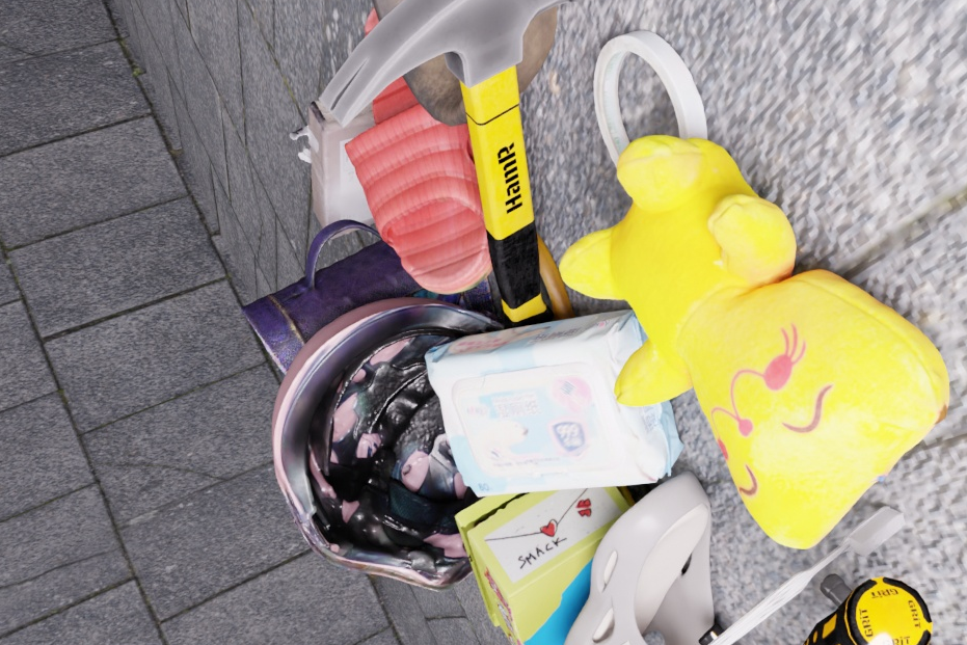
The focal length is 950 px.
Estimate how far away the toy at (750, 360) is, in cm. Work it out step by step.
Endpoints: (618, 158), (922, 441)
Real size ~ 20.1 cm
Apparent size = sqrt((922 - 618)**2 + (441 - 158)**2) = 415 px
Distance = focal length * real size / apparent size = 950 * 20.1 / 415 = 46.0 cm
